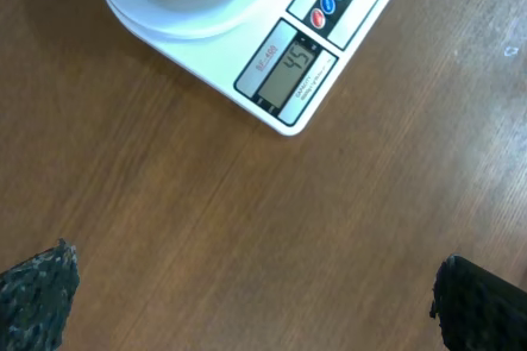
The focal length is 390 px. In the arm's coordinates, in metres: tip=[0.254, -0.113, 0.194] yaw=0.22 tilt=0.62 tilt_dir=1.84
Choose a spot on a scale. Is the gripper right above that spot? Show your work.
Scale: at (268, 42)
Spot straight below the gripper: (270, 225)
Offset right in the image ≈ -0.002 m
Offset up in the image ≈ 0.139 m
Image right, in the arm's axes = (cos(yaw), sin(yaw)) = (cos(0.22), sin(0.22)) = (0.976, 0.218)
Image up, in the arm's axes = (-sin(yaw), cos(yaw)) = (-0.218, 0.976)
Move = offset right * image right + offset up * image up = -0.002 * (0.976, 0.218) + 0.139 * (-0.218, 0.976) = (-0.032, 0.135) m
Goal = tip + move = (0.254, -0.113) + (-0.032, 0.135) = (0.222, 0.022) m
Distance to move = sqrt((-0.032)^2 + 0.135^2) = 0.139 m
Lined up (within 0.02 m)? 0.139 >= 0.02, so no
